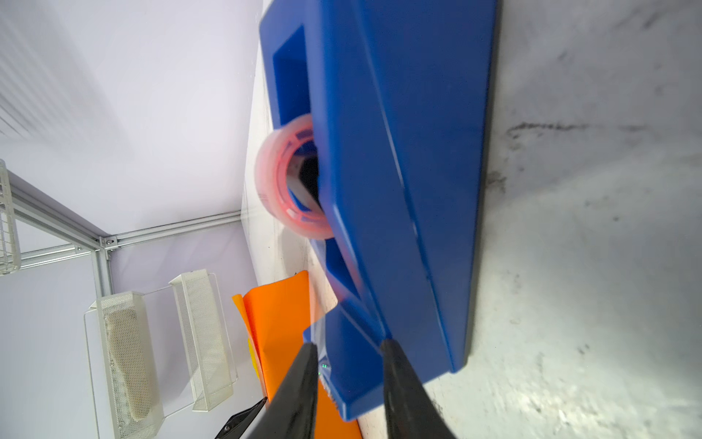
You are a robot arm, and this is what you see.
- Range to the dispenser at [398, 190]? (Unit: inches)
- about 3.0 in
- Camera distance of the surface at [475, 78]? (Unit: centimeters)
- about 7.9 cm
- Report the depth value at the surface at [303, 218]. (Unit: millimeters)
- about 82 mm
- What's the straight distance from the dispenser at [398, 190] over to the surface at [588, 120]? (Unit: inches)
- about 2.2 in
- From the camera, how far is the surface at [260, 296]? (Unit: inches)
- about 10.5 in
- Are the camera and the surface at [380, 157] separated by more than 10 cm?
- no
